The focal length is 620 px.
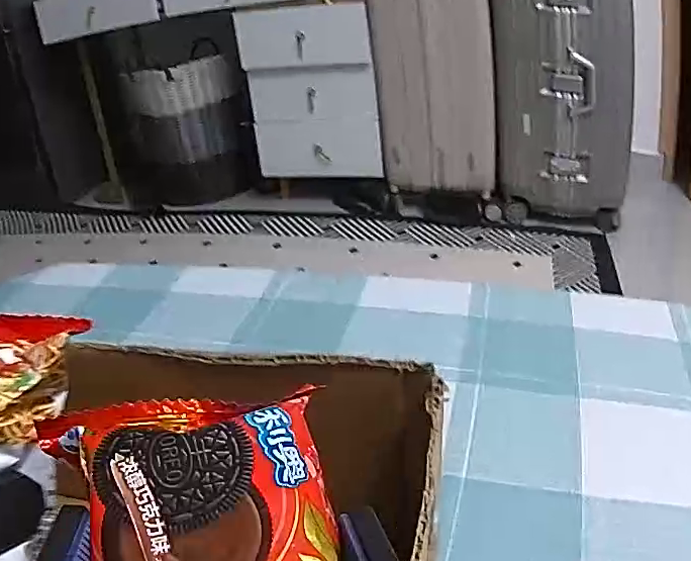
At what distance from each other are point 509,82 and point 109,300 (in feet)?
4.52

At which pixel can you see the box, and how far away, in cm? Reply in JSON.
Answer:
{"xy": [400, 441], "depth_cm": 21.5}

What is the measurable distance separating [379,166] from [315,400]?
1.61 meters

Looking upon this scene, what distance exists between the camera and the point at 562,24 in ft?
4.73

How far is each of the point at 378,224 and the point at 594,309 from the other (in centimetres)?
132.5

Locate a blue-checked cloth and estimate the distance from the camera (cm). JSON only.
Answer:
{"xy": [643, 481], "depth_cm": 28.2}

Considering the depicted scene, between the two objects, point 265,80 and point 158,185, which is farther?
point 158,185

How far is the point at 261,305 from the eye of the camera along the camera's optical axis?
44.9cm

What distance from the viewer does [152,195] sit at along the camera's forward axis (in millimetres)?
2013

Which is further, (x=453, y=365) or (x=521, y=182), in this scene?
(x=521, y=182)

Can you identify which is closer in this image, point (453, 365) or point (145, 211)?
point (453, 365)

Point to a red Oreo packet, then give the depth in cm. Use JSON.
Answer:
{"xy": [208, 542], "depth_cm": 10.1}

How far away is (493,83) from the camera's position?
158.5 cm

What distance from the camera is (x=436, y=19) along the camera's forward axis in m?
1.52

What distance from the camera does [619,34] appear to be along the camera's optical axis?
4.678 ft

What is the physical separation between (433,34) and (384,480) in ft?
5.00

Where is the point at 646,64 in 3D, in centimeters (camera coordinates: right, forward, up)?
(112.3, 199.2, 80.6)

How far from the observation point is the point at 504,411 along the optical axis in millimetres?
335

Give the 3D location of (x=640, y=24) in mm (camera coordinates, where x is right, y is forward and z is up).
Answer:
(1096, 1930, 935)

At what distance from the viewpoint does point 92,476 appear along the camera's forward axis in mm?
106
